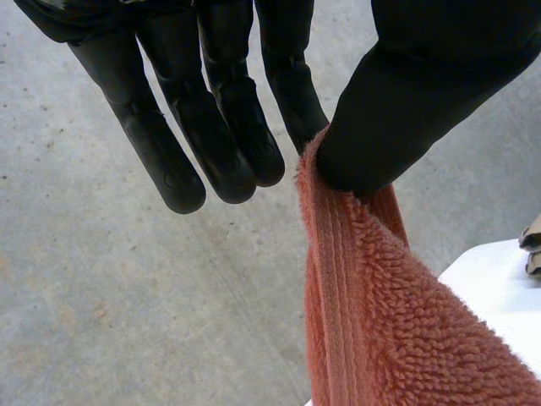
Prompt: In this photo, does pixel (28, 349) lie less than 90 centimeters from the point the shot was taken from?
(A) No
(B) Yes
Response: B

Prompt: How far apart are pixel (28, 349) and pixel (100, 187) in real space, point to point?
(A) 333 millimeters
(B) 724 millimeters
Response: A

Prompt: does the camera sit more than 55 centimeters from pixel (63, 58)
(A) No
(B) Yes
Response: B

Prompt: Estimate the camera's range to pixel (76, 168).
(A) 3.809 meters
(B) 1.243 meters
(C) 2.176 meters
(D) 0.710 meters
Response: D

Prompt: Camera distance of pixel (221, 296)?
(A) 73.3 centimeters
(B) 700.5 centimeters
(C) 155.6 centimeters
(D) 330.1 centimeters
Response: A

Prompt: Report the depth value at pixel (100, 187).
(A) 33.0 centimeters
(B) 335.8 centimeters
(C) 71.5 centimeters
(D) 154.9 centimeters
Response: C

